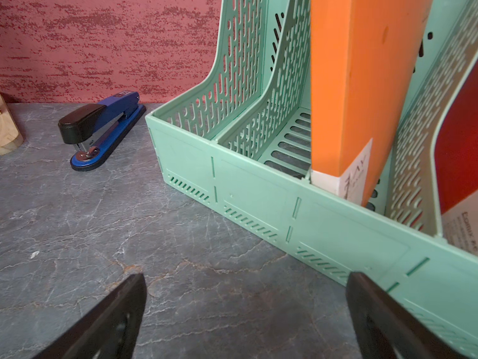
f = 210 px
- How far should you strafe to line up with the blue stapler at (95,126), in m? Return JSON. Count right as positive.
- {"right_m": -0.20}
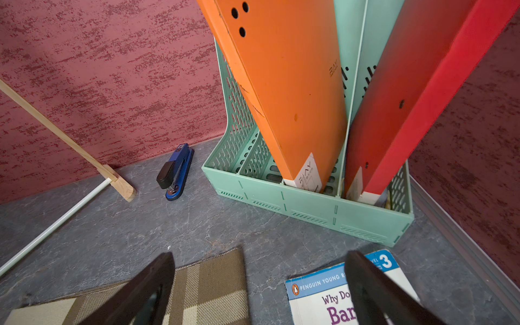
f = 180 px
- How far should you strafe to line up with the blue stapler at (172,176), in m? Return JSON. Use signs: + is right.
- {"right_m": -0.20}
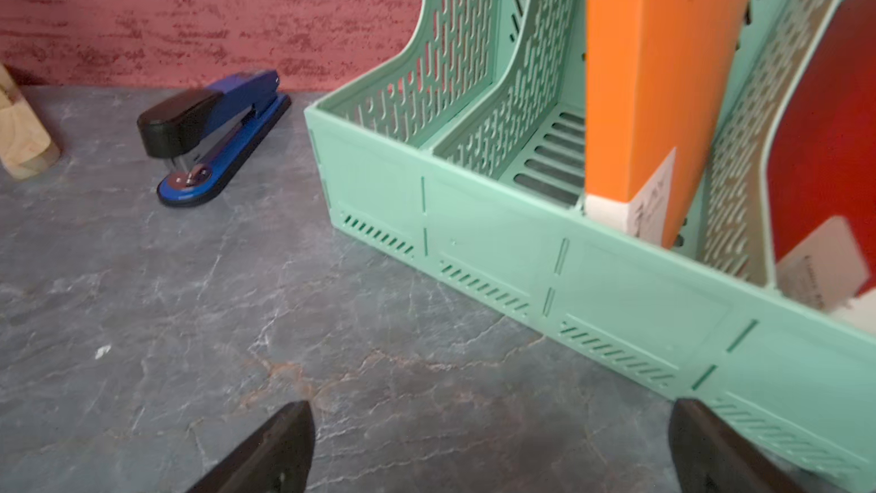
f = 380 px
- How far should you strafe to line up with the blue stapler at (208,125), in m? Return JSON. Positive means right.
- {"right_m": -0.21}
